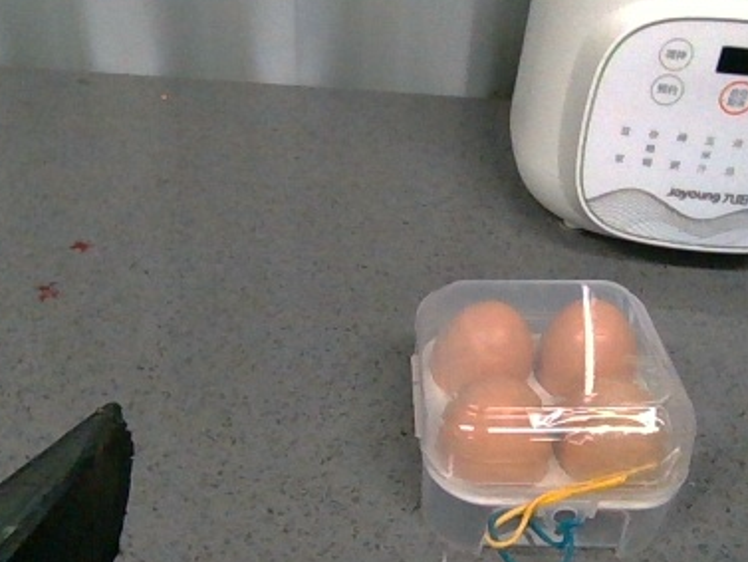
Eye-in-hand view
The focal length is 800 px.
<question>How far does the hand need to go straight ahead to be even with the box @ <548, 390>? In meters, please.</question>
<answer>About 0.168 meters.</answer>
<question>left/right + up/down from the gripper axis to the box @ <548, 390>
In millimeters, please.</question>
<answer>Aligning the claw with the box @ <548, 390> in the gripper's frame takes 57 millimeters to the right and 128 millimeters down.</answer>
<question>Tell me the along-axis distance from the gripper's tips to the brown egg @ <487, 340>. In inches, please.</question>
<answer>Still 7.2 inches.</answer>
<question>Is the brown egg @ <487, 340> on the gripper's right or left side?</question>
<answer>Right, no doubt.</answer>
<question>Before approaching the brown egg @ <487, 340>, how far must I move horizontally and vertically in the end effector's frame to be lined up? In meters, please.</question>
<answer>Shift 0.033 meters to the right and 0.114 meters down.</answer>
